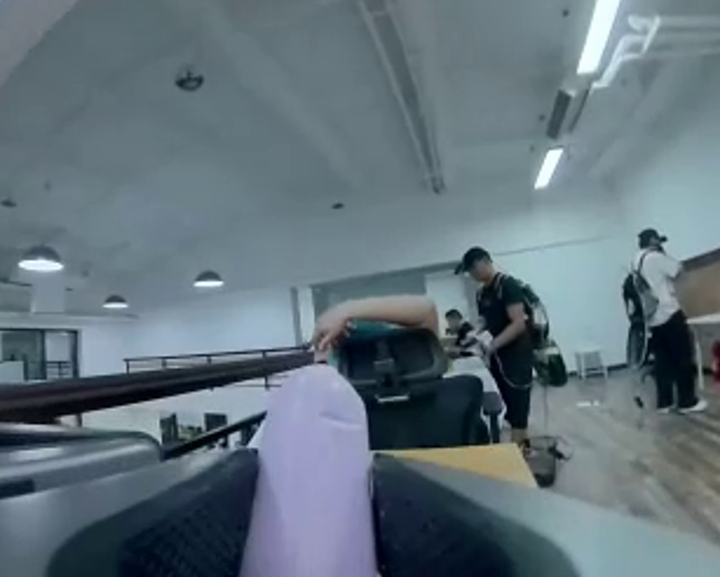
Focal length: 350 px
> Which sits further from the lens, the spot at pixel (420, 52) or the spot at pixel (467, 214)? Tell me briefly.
The spot at pixel (467, 214) lies farther out.
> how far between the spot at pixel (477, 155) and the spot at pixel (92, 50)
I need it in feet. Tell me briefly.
Roughly 16.2 feet.
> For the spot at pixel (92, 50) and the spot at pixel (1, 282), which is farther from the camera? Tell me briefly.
That would be the spot at pixel (1, 282).
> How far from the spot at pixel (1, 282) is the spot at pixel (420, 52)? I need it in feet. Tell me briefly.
The distance is about 24.9 feet.
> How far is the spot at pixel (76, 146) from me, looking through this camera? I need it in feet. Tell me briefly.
Depth: 10.9 feet.
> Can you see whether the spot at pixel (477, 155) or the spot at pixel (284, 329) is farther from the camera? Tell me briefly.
The farther one is the spot at pixel (284, 329).
